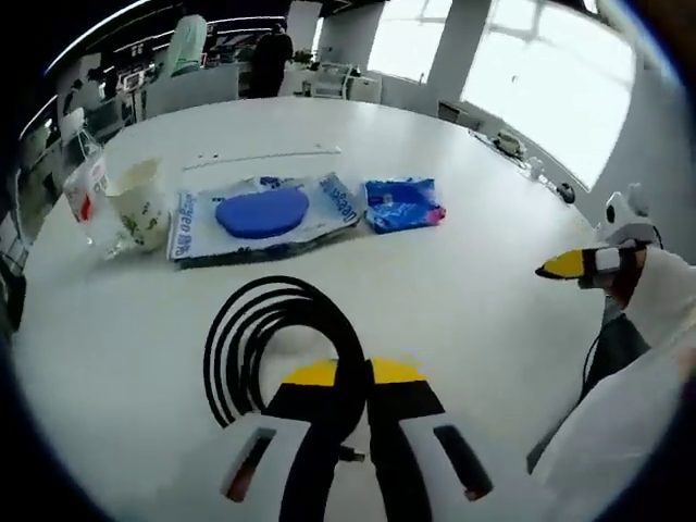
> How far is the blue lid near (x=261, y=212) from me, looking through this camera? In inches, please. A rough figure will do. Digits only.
9
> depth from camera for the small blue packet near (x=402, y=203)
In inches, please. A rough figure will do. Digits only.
12
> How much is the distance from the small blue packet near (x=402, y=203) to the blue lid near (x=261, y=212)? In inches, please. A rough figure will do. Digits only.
7
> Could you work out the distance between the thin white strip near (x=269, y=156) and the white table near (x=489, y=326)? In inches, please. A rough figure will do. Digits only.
16
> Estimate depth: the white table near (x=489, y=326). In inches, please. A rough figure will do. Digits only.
8
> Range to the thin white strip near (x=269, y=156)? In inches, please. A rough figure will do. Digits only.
14
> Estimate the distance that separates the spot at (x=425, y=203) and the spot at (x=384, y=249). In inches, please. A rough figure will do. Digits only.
5
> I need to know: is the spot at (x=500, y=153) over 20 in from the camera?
yes
